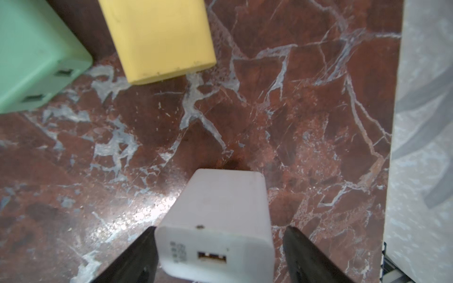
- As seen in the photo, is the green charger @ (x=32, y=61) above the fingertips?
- Yes.
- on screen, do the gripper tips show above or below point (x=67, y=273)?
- Above.
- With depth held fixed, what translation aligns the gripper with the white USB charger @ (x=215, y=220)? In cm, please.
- Left: 0.3 cm, up: 3.0 cm.
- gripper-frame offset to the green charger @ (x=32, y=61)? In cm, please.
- Left: 7.3 cm, up: 8.7 cm, forward: 0.4 cm.
